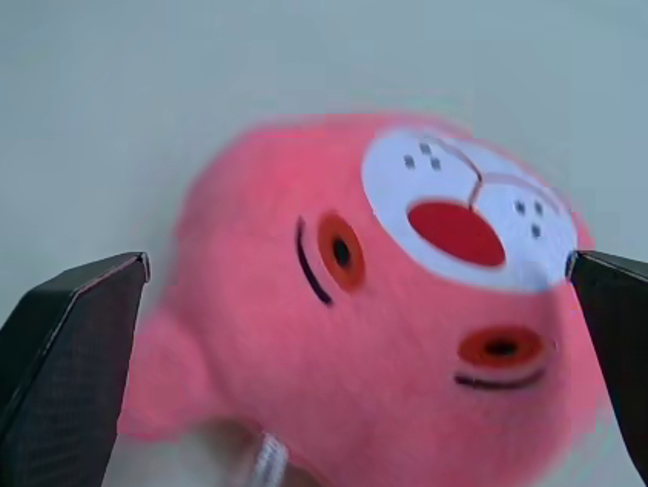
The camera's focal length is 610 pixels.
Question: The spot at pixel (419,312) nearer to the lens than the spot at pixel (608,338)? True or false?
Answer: False.

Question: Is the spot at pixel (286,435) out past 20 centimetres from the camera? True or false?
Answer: False.

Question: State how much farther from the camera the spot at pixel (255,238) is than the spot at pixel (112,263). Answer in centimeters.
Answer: 3.3 centimetres farther.

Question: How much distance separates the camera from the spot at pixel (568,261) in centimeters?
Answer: 11.1 centimetres or so.

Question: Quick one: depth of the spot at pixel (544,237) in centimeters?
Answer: 12.4 centimetres or so.

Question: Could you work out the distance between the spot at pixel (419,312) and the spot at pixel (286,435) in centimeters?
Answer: Looks like 3.3 centimetres.

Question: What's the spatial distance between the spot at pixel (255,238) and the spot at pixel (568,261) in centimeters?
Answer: roughly 5.8 centimetres

